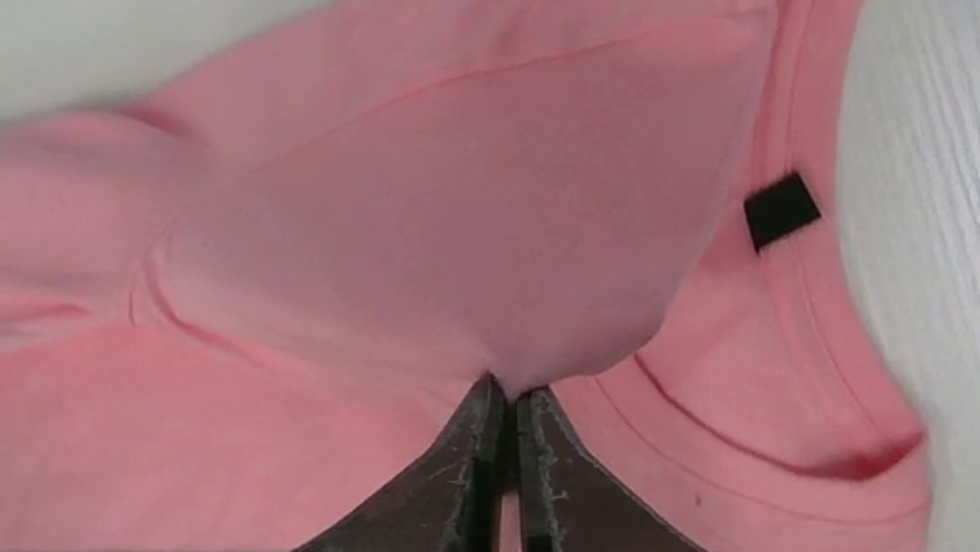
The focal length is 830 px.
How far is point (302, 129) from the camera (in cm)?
29.3
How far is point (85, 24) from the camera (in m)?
0.32
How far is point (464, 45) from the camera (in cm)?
26.9
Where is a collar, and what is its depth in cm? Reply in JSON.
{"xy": [794, 445], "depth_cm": 26.3}
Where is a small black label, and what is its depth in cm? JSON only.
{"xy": [781, 210], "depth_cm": 25.0}
